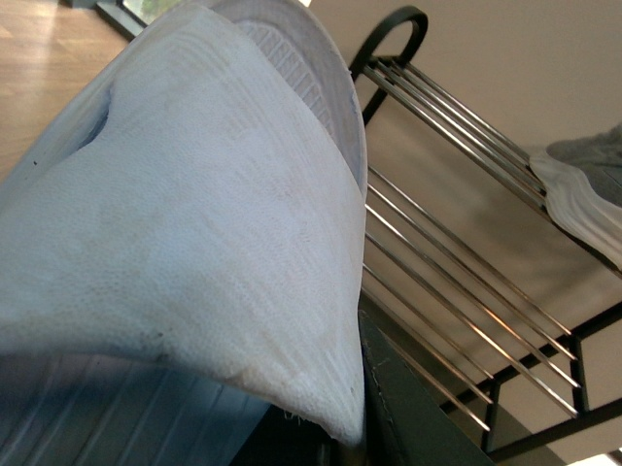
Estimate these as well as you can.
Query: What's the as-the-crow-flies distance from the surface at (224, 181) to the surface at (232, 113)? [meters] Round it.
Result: They're about 0.02 m apart.
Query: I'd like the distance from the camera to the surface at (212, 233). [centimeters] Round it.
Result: It's 6 cm away.
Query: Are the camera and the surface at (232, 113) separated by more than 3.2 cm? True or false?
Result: true
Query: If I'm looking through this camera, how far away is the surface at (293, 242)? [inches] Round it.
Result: I'd say 3 in.
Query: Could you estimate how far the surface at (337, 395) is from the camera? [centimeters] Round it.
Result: Approximately 7 cm.
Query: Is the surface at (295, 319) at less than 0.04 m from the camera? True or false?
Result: false
